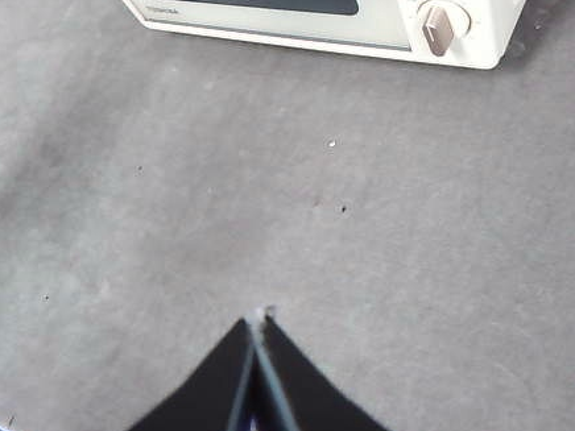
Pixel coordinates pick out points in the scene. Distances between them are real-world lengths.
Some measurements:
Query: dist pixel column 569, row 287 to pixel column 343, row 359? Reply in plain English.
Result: Pixel column 569, row 287 and pixel column 343, row 359 are 6.0 in apart.
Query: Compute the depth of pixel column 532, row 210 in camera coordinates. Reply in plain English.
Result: The distance from the camera to pixel column 532, row 210 is 16.4 in.
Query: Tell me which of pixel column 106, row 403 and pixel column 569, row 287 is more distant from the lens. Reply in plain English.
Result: Of pixel column 106, row 403 and pixel column 569, row 287, the more distant from the viewpoint is pixel column 106, row 403.
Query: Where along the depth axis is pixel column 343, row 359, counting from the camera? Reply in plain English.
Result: The photo places pixel column 343, row 359 at a depth of 16.5 in.
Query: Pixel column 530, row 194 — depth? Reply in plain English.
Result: From the lens, pixel column 530, row 194 is about 16.6 in away.
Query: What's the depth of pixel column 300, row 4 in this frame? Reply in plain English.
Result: The range from the camera to pixel column 300, row 4 is 18.7 in.
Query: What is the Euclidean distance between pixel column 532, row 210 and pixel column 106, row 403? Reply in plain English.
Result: The vector from pixel column 532, row 210 to pixel column 106, row 403 has a length of 13.9 in.
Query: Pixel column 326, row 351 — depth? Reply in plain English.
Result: The range from the camera to pixel column 326, row 351 is 16.7 in.
